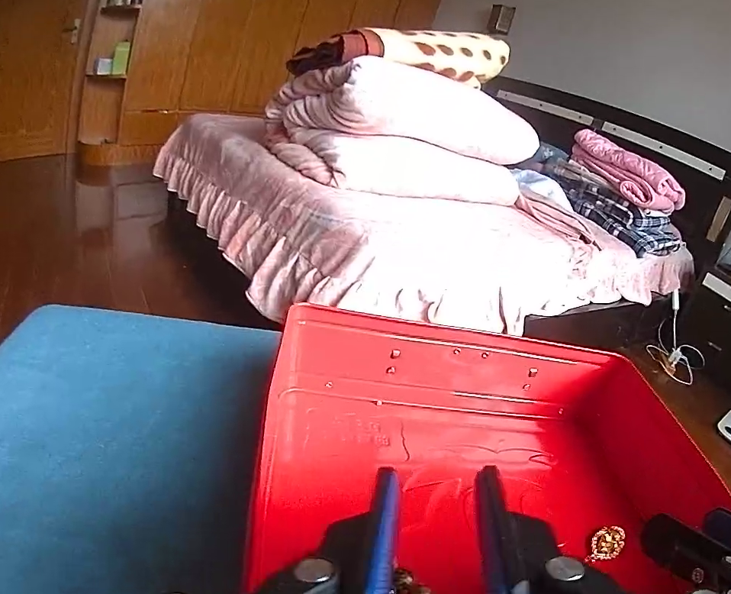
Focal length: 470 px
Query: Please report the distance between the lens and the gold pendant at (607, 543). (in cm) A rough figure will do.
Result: 22 centimeters
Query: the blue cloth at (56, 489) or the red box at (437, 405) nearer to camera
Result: the blue cloth
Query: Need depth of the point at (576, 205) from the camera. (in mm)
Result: 1663 millimeters
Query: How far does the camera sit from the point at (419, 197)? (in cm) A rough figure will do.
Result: 117 centimeters
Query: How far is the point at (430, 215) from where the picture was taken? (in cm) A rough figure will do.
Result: 106 centimeters
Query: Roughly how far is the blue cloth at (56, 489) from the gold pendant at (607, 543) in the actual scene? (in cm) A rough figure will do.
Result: 32 centimeters
